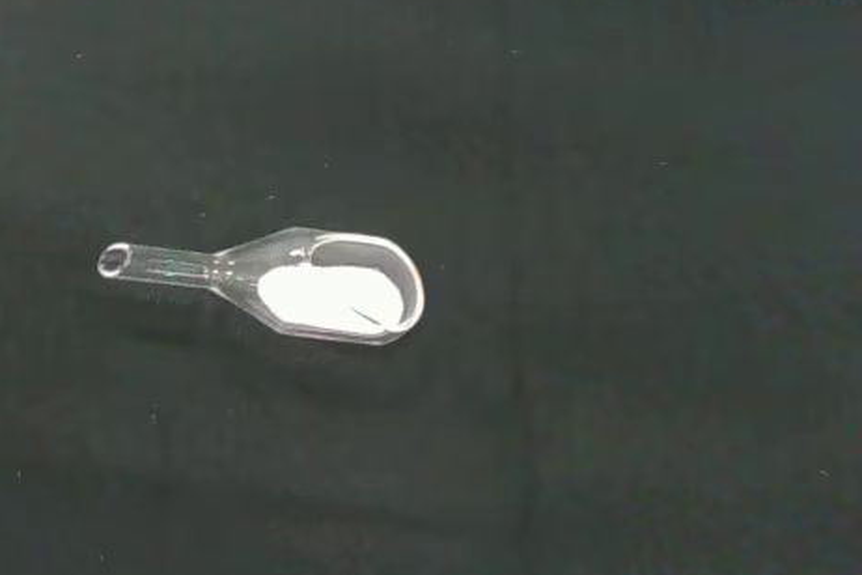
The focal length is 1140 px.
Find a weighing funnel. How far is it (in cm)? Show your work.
Location: (284, 286)
Endpoints: (97, 260), (424, 296)
Span in the image = sqrt((424 - 97)**2 + (296 - 260)**2) = 329 px
Real span ~ 11.0 cm
Distance = focal length * real span / span in the image = 1140 * 11.0 / 329 = 38.1 cm
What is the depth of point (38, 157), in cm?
38.6
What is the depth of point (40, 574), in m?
0.320
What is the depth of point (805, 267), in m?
0.442
